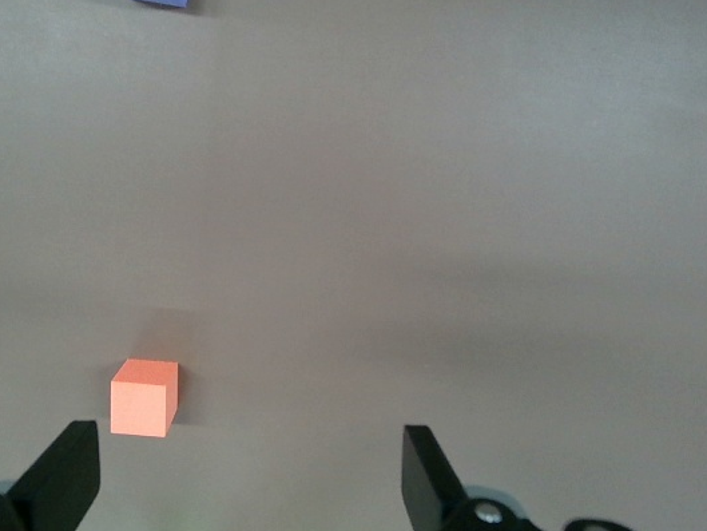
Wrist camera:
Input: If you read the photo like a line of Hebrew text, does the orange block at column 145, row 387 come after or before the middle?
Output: after
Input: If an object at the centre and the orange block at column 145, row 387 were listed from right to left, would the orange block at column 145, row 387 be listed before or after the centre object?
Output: after
